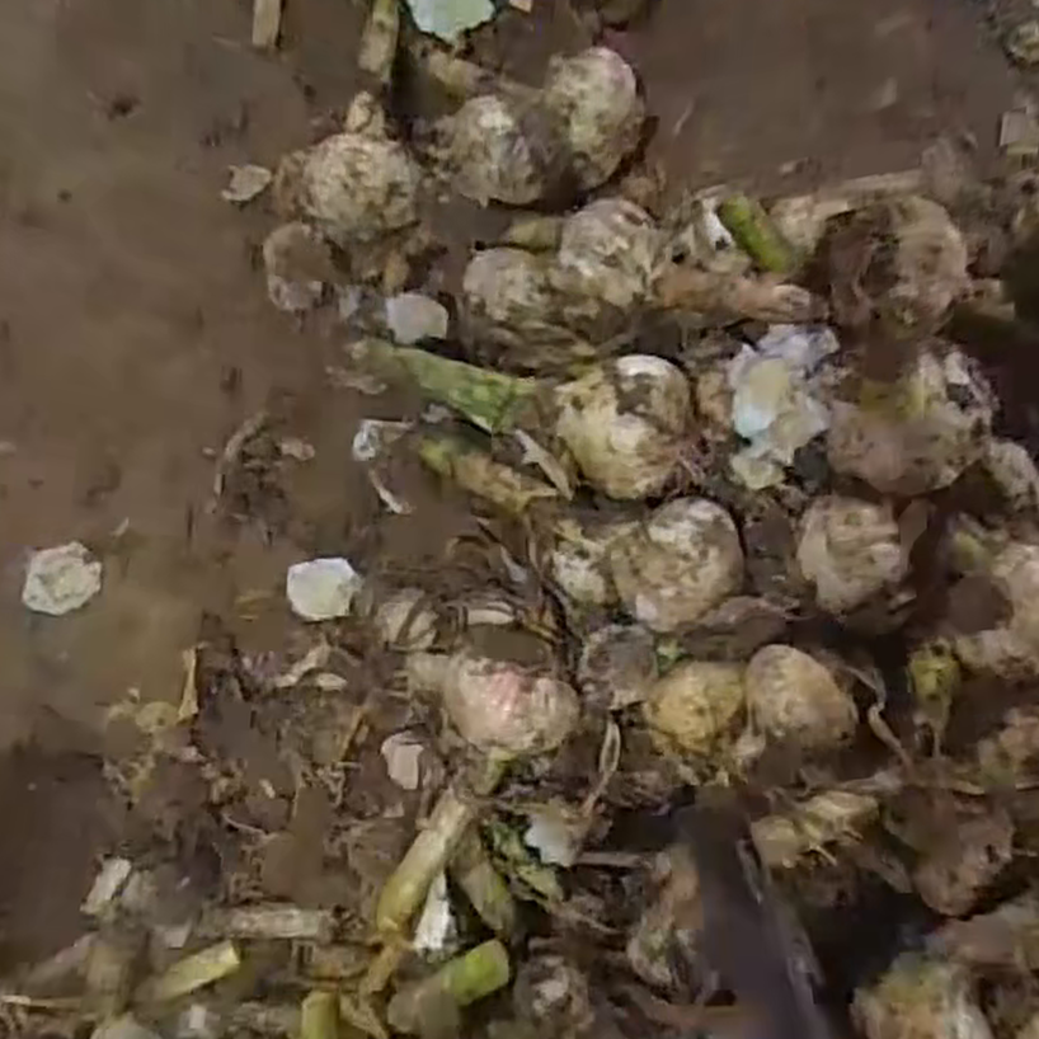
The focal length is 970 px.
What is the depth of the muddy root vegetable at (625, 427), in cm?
39.5
